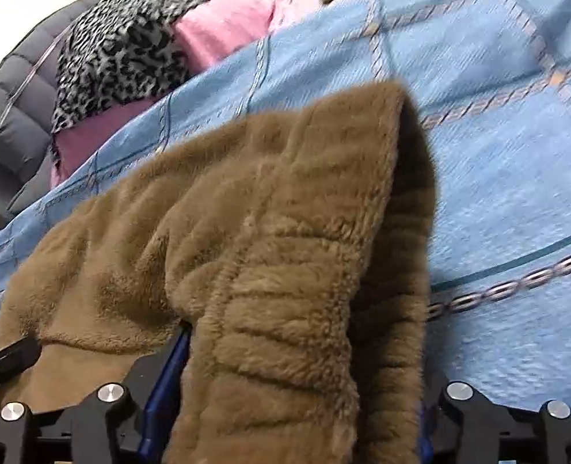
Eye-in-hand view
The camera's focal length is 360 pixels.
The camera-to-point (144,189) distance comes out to 170 mm.
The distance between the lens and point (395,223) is 107 mm.
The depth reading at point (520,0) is 199 mm.
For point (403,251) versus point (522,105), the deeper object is point (522,105).
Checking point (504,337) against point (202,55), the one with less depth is point (504,337).
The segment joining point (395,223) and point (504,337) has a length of 69 mm.
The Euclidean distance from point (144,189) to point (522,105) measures 223 mm.
